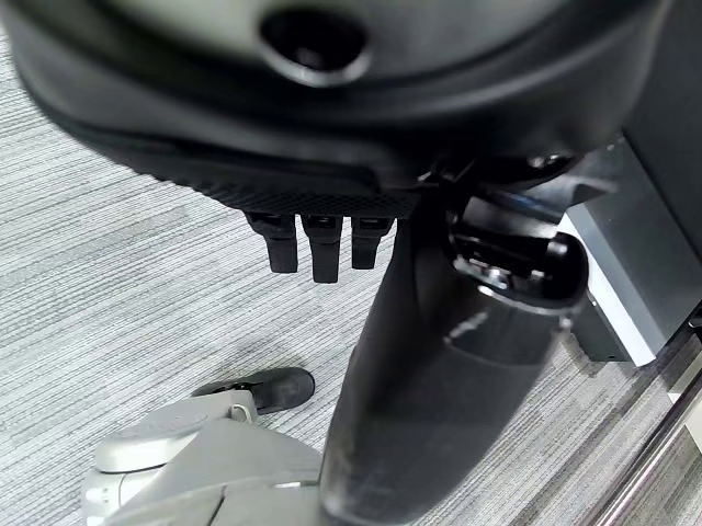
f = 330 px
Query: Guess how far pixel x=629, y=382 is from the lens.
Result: 80.0 centimetres
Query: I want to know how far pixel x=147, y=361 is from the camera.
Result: 53.6 centimetres
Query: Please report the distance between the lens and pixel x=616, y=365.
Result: 80.1 centimetres
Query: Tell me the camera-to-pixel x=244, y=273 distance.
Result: 60.3 centimetres
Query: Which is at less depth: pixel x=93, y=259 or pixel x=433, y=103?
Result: Pixel x=433, y=103
